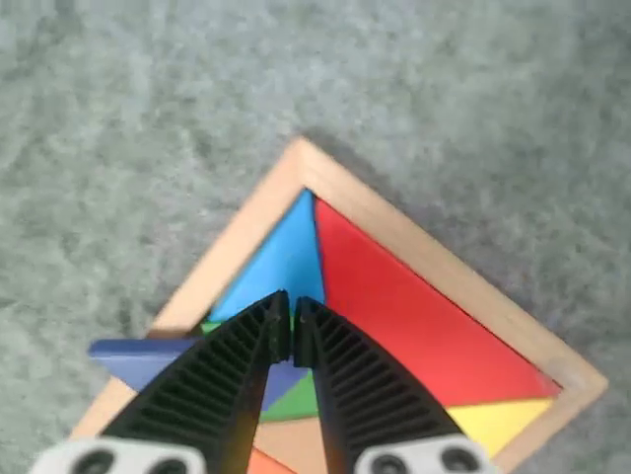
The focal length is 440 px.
the depth at point 421,177? I need it in centimeters. Digits only. 13
Is it the case that point 388,364 is closer to the camera than the tray at pixel 444,272? yes
distance from point 179,344 to point 180,106? I need it in centimeters. Digits only. 7
Check whether the distance from the camera to point 421,66 exceeds 5 cm. yes
please estimate depth for point 247,82
I need it in centimeters. Digits only. 12
How far from the camera would you say point 318,23 is? I need it in centimeters. Digits only. 12
How far away does point 179,344 sit from the point where this was shot? I need it in centimeters. Digits only. 13
Let me know whether point 180,106 is farther from the camera than 30 cm. no
